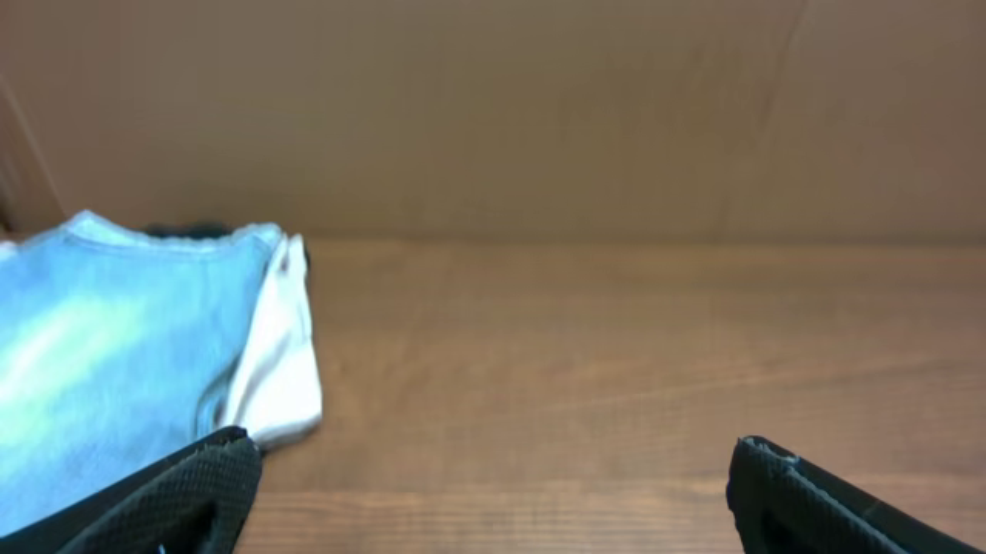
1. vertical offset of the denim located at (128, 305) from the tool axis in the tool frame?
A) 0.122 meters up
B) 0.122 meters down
B
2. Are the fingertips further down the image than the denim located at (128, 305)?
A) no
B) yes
B
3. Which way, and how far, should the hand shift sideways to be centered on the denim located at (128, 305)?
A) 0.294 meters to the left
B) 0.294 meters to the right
A
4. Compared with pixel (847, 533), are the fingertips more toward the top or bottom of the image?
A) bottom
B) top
B
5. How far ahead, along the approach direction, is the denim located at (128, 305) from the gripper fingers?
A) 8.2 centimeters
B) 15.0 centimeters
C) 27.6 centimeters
C
